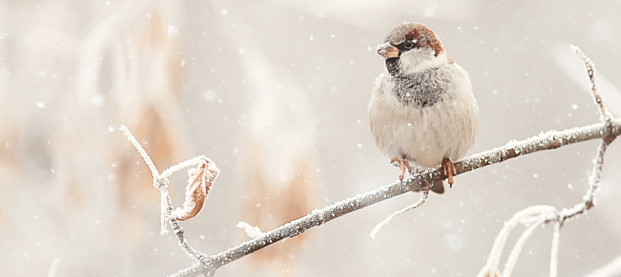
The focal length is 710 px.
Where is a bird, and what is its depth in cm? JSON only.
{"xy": [422, 103], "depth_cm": 42.5}
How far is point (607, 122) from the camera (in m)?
0.345
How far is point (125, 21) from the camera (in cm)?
44.4
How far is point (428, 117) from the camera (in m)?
0.424
